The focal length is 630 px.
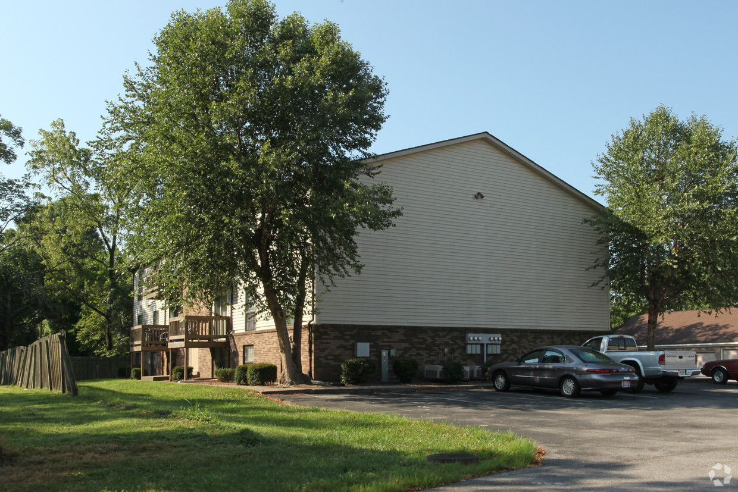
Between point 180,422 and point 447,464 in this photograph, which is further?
point 180,422

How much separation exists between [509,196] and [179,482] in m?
24.2

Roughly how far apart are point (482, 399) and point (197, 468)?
38.3 ft

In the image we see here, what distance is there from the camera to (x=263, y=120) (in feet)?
64.4

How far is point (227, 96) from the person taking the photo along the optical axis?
1894cm

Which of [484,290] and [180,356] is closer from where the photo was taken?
[484,290]

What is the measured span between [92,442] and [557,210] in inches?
990

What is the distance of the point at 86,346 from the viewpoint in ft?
182

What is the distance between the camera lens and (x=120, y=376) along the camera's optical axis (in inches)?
1670

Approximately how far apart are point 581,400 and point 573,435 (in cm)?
727

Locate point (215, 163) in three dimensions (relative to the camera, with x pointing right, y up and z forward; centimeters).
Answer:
(-451, 241, 1861)

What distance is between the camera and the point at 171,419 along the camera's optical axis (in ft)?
38.2

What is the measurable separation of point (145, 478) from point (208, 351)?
26.6 m

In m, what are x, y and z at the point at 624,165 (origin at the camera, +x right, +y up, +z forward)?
(12.00, 3.80, 29.80)

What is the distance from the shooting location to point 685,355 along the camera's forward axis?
20.8m

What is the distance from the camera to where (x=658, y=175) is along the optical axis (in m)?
28.9

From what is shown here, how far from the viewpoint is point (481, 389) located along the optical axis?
71.3 feet

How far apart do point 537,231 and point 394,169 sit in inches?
312

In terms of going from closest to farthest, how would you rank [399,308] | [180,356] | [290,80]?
[290,80] → [399,308] → [180,356]

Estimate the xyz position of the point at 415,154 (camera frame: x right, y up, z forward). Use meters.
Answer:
(1.96, 3.84, 26.61)

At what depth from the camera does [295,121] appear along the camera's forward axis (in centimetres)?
1956

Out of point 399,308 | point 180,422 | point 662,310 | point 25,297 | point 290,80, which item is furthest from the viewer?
point 25,297

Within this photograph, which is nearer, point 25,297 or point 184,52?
point 184,52
